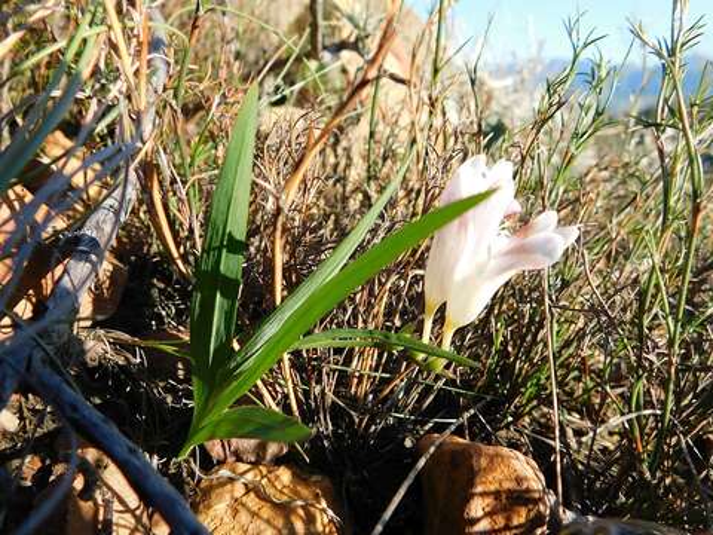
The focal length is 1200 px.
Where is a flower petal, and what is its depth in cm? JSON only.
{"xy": [528, 253], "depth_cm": 24.9}
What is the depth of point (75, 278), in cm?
26.1
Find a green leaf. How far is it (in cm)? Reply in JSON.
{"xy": [223, 256], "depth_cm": 24.6}
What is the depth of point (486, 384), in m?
0.302
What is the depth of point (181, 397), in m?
0.285
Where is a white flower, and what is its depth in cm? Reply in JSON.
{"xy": [484, 247], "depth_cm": 25.4}
